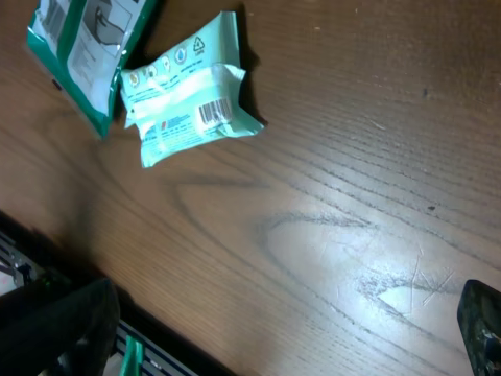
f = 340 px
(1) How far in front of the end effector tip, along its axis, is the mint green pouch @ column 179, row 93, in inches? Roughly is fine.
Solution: 7 in
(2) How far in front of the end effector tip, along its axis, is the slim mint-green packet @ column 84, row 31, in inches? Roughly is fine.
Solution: 9 in
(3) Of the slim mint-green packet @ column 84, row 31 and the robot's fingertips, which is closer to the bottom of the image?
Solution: The robot's fingertips
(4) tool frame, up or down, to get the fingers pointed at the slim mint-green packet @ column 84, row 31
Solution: Up
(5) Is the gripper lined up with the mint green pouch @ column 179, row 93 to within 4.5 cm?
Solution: No
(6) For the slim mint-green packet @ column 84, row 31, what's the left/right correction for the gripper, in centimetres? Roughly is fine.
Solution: Left 17 cm
